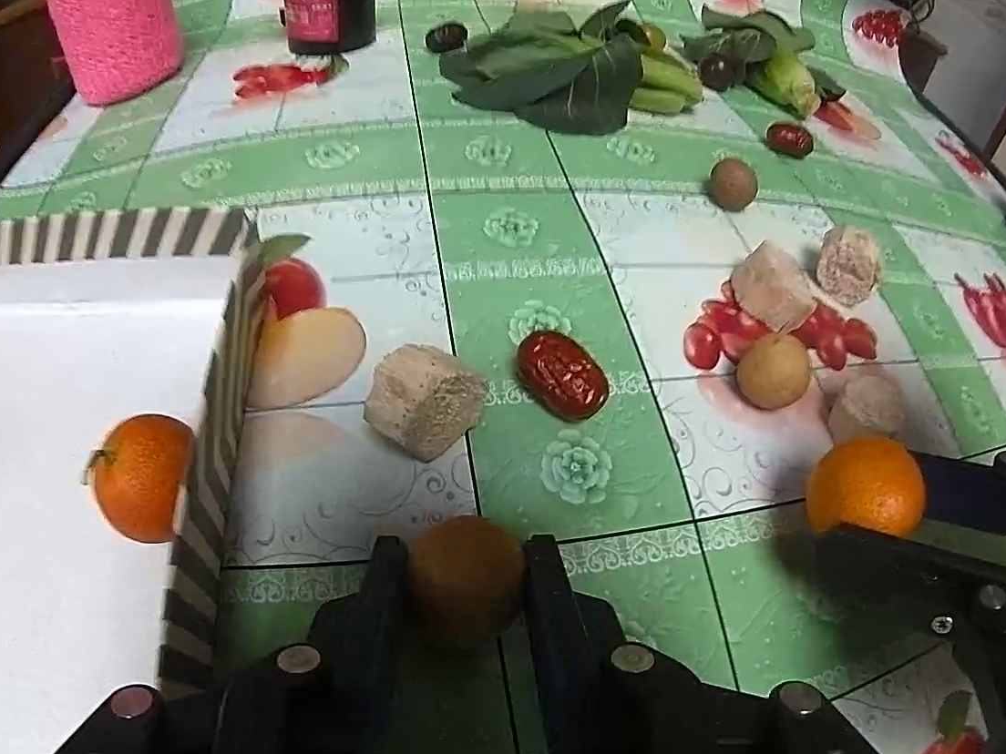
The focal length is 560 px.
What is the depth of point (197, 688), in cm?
10.0
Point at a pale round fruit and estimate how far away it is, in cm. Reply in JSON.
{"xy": [774, 373], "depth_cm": 15.0}
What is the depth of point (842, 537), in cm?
10.6
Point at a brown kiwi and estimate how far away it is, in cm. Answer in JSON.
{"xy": [466, 575], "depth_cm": 10.6}
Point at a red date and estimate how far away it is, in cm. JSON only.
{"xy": [561, 375], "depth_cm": 14.9}
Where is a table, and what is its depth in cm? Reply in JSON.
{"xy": [673, 239], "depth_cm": 20.3}
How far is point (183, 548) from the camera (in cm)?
9.8
